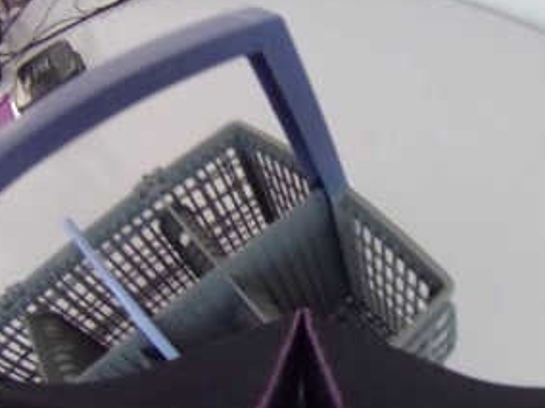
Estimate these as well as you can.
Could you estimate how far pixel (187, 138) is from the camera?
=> 43.3 cm
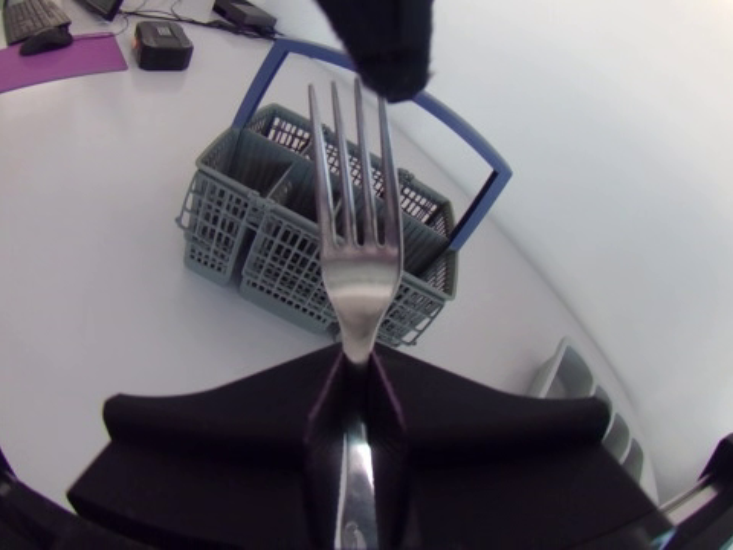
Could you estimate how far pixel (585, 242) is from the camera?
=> 59.3 cm
